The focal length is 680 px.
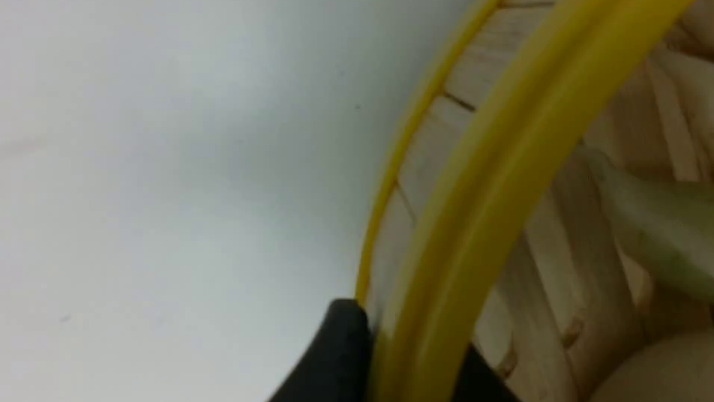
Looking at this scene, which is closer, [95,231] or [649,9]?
[649,9]

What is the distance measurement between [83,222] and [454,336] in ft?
0.401

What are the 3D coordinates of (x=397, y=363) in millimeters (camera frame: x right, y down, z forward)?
(5, 19, 82)

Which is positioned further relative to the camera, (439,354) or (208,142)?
(208,142)

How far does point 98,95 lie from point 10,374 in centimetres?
8.1

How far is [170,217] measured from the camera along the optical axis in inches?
6.82

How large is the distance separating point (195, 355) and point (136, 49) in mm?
83

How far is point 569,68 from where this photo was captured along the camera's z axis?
0.071m

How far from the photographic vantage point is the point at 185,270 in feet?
0.586

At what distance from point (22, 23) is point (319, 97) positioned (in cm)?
6.9

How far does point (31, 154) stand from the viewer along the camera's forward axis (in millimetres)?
165

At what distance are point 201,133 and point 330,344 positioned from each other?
3.38 inches

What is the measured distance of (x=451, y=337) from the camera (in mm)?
80

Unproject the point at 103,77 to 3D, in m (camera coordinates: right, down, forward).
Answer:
(-0.059, -0.029, 0.160)

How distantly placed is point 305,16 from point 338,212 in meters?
0.050

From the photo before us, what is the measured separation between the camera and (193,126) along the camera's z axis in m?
0.166

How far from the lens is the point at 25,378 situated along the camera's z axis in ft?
0.607

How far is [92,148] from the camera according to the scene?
0.544ft

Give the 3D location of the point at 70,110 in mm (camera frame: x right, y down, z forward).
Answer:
(-67, -21, 162)

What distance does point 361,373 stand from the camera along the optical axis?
0.297ft

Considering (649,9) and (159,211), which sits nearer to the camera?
(649,9)
